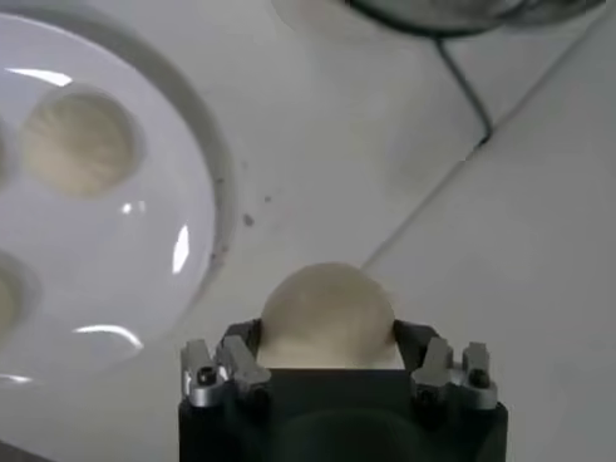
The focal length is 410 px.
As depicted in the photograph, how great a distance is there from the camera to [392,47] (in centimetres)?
43.0

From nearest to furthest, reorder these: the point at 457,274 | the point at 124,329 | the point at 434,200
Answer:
the point at 124,329 < the point at 434,200 < the point at 457,274

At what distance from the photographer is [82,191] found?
14.40 inches

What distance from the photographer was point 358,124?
17.56 inches

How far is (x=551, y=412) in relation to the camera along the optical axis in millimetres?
759

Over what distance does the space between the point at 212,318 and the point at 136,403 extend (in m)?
0.13

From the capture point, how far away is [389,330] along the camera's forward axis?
0.23 m

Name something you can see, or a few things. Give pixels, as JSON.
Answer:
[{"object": "dark cord", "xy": [468, 93]}]

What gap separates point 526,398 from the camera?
712 millimetres

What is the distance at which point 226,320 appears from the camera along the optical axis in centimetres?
47.0

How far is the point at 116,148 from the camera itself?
362 millimetres

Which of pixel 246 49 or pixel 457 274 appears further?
pixel 457 274

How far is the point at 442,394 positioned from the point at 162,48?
0.35 meters

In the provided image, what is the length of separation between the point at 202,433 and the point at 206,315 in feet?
1.12

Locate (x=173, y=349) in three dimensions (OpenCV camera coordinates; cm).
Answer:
(-15.0, 13.2, 45.7)

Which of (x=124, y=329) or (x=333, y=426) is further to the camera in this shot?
(x=124, y=329)

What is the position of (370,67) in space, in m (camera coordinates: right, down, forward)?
(0.066, -0.171, 0.429)

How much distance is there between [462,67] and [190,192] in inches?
13.17
